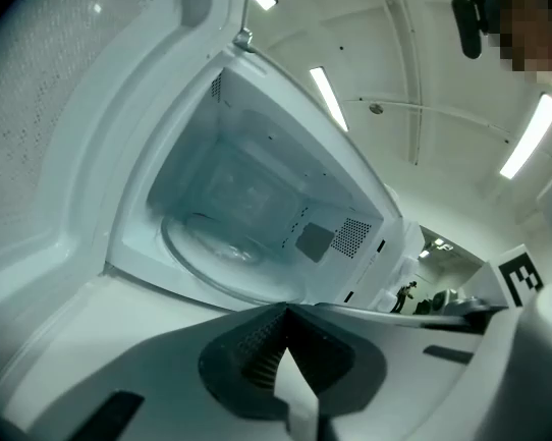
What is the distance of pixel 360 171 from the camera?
0.548 feet

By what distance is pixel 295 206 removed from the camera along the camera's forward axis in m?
0.44

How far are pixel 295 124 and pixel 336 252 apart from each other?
0.22 m

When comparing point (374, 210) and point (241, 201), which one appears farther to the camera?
point (241, 201)

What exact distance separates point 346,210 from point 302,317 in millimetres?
249

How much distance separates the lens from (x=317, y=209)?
368 mm

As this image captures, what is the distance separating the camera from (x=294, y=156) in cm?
26.4

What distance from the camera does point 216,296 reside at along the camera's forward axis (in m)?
0.14

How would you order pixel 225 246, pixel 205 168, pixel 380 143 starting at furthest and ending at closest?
pixel 380 143
pixel 205 168
pixel 225 246

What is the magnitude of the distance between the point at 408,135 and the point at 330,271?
327.8cm

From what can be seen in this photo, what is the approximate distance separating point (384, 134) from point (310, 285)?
11.337ft

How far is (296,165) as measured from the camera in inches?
11.77

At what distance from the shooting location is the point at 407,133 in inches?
77.61

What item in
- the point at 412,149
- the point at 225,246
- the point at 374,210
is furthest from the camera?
the point at 412,149

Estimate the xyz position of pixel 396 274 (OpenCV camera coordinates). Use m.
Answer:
(0.205, 0.092, 0.208)

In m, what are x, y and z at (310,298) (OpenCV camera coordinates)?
(0.055, 0.129, 0.230)

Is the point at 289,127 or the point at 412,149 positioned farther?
the point at 412,149

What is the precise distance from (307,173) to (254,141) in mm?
126

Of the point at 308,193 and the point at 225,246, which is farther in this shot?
the point at 308,193

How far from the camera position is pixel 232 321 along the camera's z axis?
2.89 inches

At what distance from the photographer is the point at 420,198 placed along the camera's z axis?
7.071 ft

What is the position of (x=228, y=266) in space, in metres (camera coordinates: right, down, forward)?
(-0.063, 0.061, 0.195)

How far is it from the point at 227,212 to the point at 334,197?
255 millimetres
